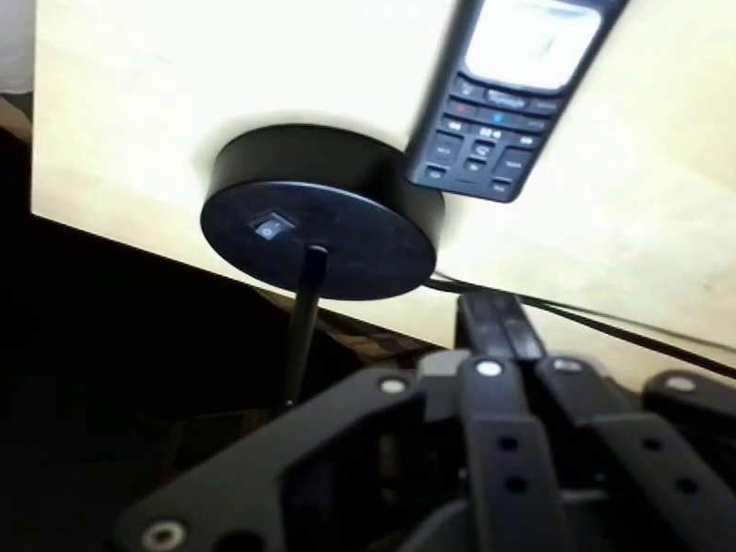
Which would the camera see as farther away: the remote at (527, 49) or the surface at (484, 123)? The surface at (484, 123) is farther.
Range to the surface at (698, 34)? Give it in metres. Around 0.226 metres.
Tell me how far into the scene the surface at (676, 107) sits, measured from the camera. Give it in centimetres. 25.8 centimetres from the camera.
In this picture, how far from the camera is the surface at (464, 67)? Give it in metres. It's 0.221 metres away.
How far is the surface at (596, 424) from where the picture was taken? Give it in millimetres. About 103 millimetres from the camera.
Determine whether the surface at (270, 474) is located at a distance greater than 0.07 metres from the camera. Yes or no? Yes
